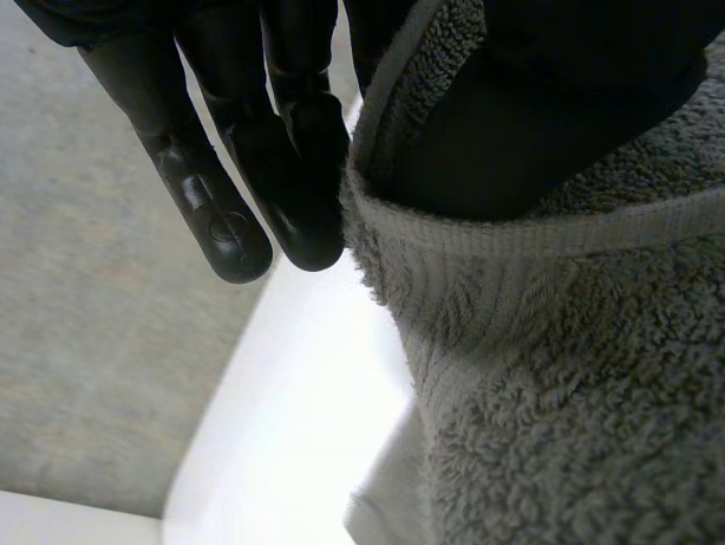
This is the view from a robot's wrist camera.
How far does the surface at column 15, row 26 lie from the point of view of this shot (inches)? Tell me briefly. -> Somewhere near 17.8 inches.
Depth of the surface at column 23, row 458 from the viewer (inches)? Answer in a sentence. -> The camera is 19.8 inches from the surface at column 23, row 458.
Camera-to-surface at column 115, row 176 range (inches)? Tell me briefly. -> Depth: 19.8 inches.
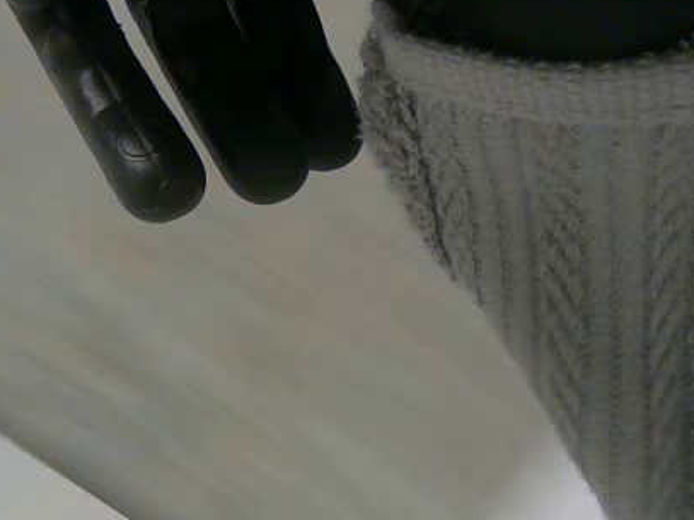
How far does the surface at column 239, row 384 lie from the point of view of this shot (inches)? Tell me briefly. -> Somewhere near 22.3 inches.
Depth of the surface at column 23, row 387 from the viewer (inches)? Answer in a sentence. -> The camera is 21.6 inches from the surface at column 23, row 387.
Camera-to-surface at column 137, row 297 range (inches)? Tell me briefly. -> Depth: 21.5 inches.
